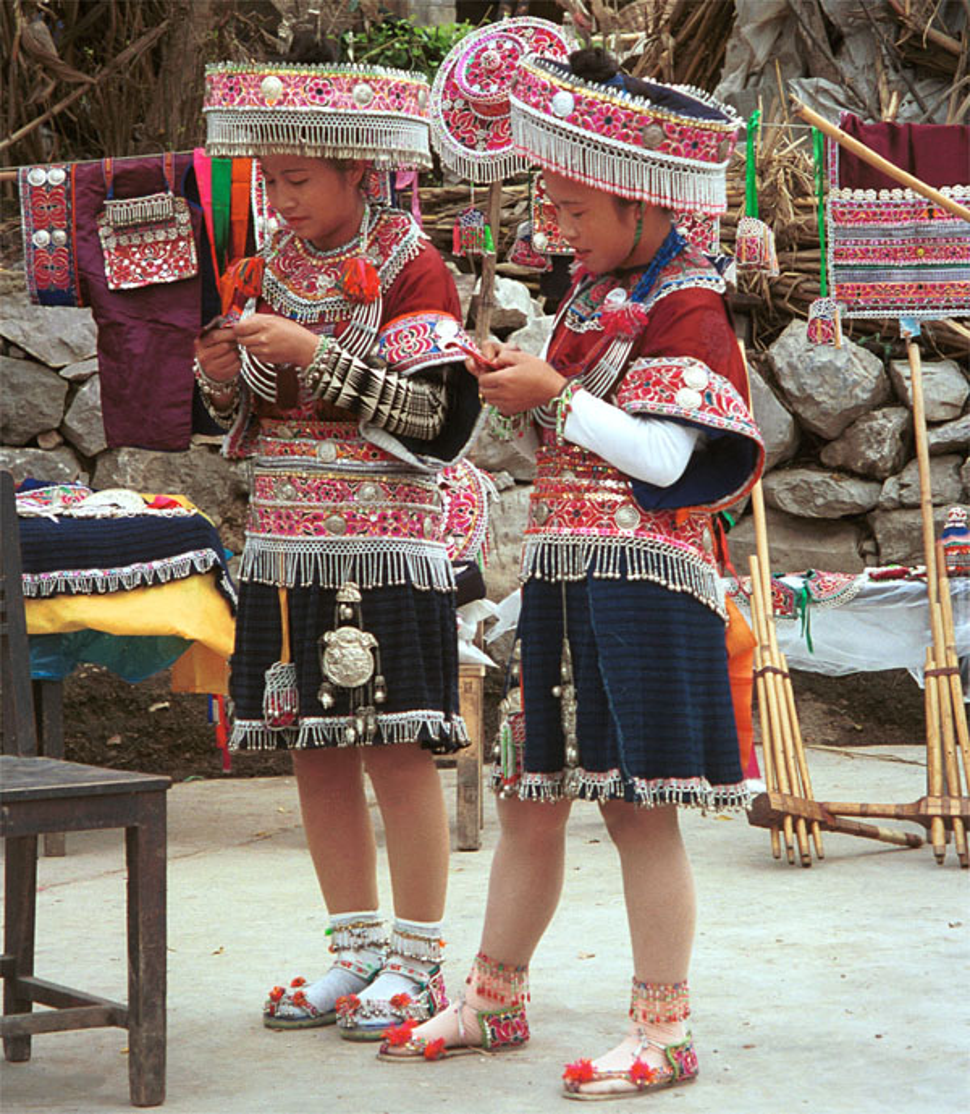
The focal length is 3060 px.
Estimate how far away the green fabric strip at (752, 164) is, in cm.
801.6
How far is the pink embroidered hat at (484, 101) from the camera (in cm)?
567.6
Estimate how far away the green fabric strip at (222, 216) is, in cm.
792.2
